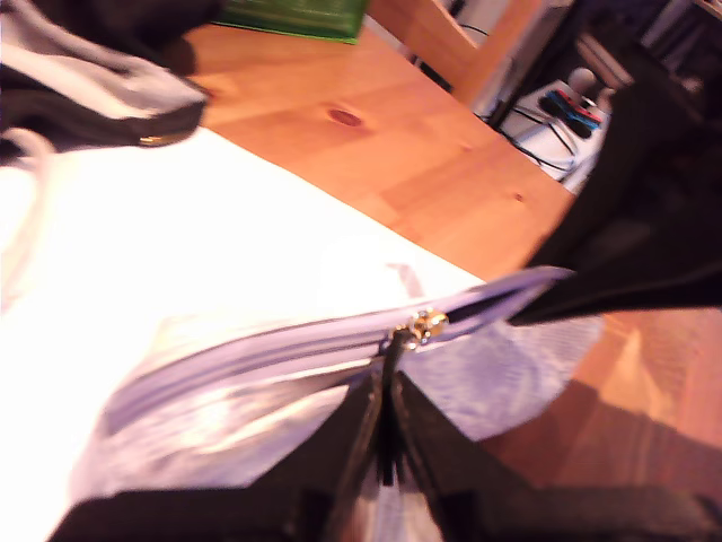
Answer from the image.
camera distance: pixel 151,77 less than pixel 678,278? (Y/N)
N.
Say how far pixel 556,149 is from pixel 129,366. [inches]
49.8 inches.
Between pixel 694,191 and pixel 581,267, how much farther out is the latter? [inches]
1.1 inches.
is pixel 572,456 more distant from the lens than pixel 129,366
(Y/N)
Y.
